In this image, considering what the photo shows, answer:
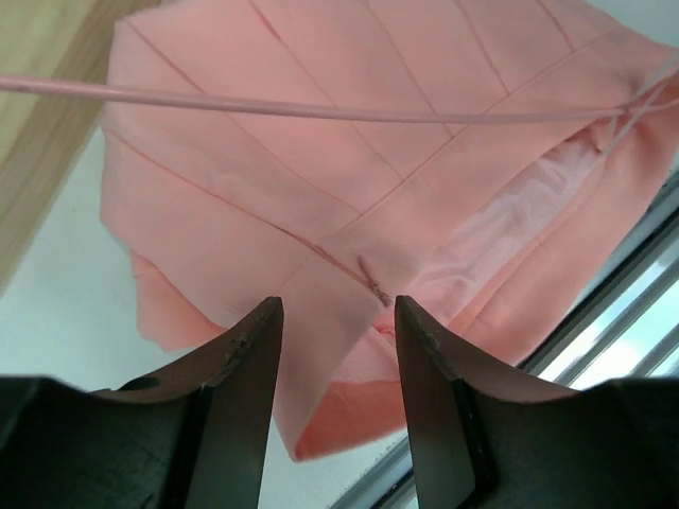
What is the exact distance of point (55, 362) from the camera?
281mm

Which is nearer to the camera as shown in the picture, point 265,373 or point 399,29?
point 265,373

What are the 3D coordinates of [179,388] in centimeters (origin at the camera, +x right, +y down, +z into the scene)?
(-2.8, 2.2, 7.1)

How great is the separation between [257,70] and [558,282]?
210mm

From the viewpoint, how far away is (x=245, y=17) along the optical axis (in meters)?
0.22

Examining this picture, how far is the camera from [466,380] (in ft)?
0.25

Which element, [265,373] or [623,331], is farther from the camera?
[623,331]

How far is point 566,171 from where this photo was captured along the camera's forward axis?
22.6 centimetres

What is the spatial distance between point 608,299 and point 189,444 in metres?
0.28

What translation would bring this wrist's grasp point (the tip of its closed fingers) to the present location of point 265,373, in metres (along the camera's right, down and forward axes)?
(-0.020, 0.015, -0.033)

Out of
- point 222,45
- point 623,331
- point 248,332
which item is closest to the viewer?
point 248,332

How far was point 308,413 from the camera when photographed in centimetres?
17.1

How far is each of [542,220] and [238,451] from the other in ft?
0.67

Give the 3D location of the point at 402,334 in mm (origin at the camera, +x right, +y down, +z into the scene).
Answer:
(19, 25, 135)

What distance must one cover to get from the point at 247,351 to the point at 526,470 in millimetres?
62

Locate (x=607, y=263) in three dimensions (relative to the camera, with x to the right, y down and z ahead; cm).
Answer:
(17.0, 0.4, 26.5)

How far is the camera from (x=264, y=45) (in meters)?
0.23

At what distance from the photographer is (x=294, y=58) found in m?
0.23

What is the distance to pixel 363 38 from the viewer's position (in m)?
0.23

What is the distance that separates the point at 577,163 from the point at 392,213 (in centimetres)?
11.0

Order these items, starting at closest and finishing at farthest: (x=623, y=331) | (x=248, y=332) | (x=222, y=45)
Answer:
(x=248, y=332) → (x=222, y=45) → (x=623, y=331)

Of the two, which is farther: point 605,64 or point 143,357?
point 143,357

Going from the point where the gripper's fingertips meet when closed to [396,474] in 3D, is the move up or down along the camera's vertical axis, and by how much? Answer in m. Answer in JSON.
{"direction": "down", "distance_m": 0.120}

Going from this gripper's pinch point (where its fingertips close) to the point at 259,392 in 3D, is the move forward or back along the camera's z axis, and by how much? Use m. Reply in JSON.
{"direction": "back", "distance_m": 0.041}

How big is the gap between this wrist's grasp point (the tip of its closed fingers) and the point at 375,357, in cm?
9.4

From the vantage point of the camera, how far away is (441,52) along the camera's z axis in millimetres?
234

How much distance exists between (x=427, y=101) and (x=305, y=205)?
91mm
